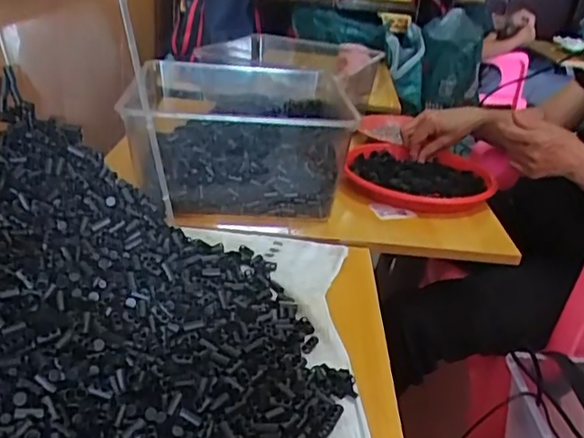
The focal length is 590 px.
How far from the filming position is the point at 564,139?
860mm

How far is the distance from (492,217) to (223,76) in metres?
0.592

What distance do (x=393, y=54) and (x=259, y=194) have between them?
116.8cm

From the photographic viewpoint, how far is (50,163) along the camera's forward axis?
0.578m

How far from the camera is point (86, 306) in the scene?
48.4 cm

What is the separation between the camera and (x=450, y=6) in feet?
7.056

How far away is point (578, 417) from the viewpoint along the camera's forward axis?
77.6 centimetres

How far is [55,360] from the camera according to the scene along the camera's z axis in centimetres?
42.0

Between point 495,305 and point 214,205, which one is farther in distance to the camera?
point 495,305

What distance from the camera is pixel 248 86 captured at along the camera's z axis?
130.8 centimetres

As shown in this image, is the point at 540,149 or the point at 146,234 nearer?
the point at 146,234

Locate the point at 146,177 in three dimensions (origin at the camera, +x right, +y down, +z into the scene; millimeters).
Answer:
(-221, -64, 891)

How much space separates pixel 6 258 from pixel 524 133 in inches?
27.69

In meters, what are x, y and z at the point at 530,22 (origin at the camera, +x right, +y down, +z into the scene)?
(0.926, -0.761, 2.282)

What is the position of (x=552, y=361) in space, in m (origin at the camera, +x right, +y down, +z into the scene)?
(0.351, 0.192, 0.790)

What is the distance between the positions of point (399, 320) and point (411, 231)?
0.469 ft

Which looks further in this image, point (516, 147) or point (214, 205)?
point (516, 147)

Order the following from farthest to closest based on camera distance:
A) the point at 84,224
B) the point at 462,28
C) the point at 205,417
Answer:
1. the point at 462,28
2. the point at 84,224
3. the point at 205,417

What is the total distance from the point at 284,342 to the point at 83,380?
0.595 feet

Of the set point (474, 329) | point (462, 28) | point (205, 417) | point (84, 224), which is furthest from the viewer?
point (462, 28)

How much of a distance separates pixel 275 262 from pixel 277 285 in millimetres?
50

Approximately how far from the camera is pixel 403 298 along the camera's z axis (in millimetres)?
895

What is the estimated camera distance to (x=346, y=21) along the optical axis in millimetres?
2147
